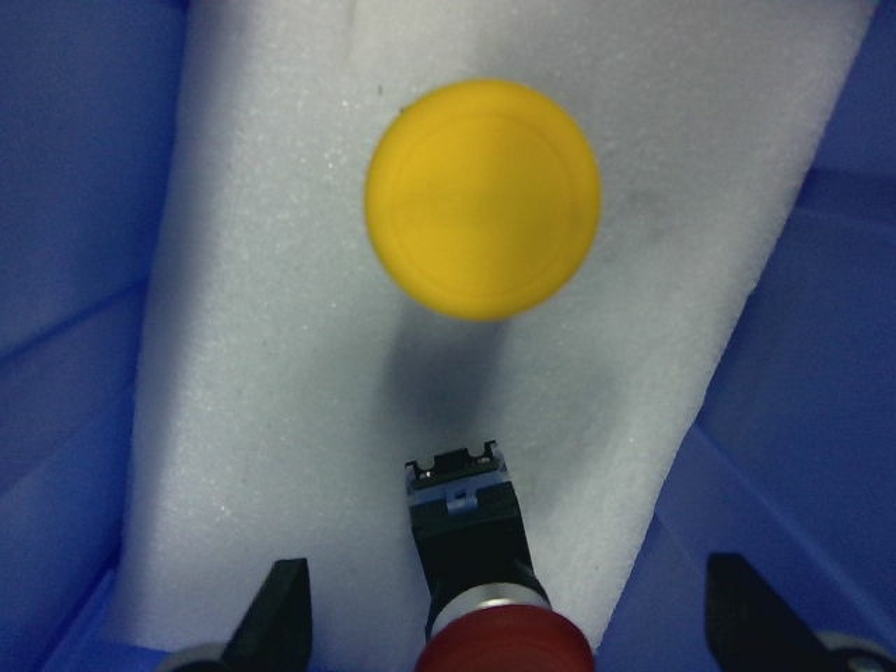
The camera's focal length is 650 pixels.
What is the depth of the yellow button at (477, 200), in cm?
10.6
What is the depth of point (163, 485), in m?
0.201
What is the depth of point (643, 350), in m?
0.198
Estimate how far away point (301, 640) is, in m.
0.107
